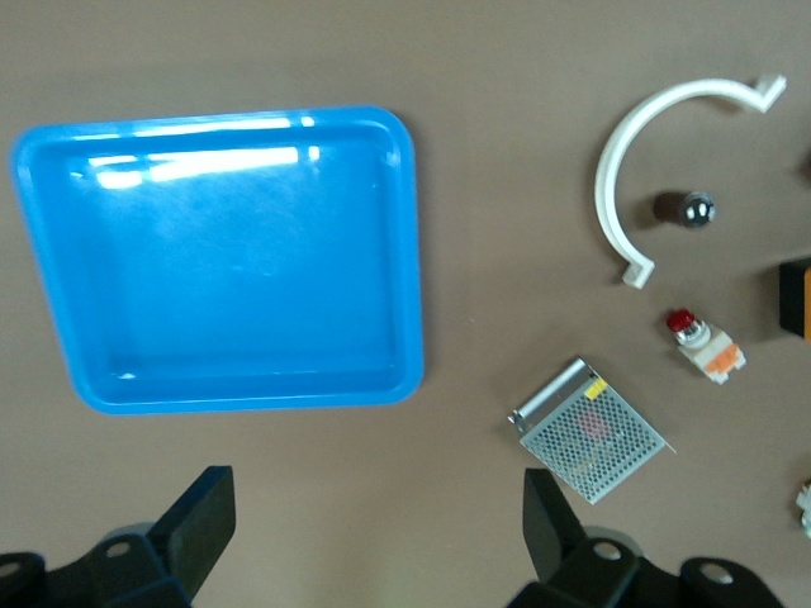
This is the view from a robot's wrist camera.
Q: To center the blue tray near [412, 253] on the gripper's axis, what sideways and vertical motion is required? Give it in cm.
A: right 1.2cm / up 8.7cm
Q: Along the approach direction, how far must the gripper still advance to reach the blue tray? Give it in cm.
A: 27.1cm
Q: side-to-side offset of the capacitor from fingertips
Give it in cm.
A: right 23.6cm
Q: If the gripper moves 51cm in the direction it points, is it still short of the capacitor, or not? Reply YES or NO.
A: NO
